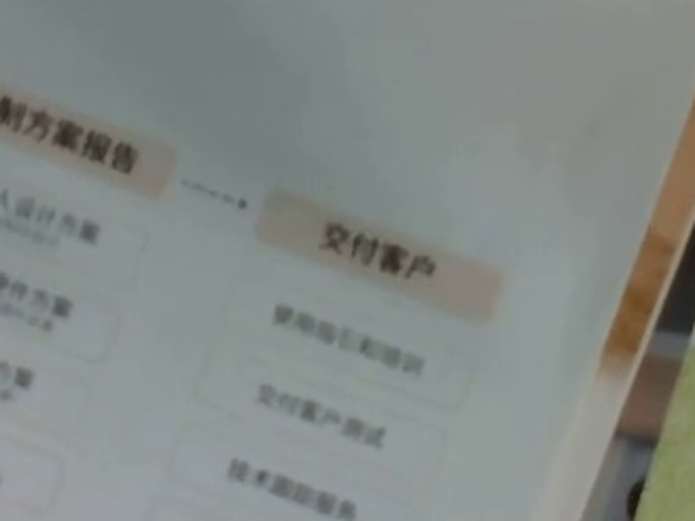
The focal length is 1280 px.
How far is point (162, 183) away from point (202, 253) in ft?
0.038

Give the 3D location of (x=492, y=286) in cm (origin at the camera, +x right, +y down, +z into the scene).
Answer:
(2.0, 0.4, 18.0)

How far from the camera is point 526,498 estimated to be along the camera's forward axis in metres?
0.177

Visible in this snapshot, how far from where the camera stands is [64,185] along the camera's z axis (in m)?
0.180

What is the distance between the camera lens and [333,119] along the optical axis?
0.599ft

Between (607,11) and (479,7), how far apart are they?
1.8 cm

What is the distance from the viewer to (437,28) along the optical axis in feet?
0.606

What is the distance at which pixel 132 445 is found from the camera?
6.95 inches

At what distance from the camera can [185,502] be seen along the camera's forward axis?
17.6cm

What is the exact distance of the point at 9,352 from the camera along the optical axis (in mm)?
178

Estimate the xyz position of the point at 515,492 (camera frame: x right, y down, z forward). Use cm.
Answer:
(2.3, 3.2, 17.7)

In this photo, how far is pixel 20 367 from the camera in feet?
0.582

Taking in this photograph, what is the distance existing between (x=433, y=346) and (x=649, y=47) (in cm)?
5.2

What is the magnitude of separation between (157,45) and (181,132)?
0.50 inches

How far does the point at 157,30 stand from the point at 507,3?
0.162 ft

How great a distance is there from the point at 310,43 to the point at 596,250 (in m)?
0.050

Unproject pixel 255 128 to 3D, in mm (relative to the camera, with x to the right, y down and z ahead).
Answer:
(-13, -19, 182)

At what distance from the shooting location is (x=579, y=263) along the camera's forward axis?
0.595ft
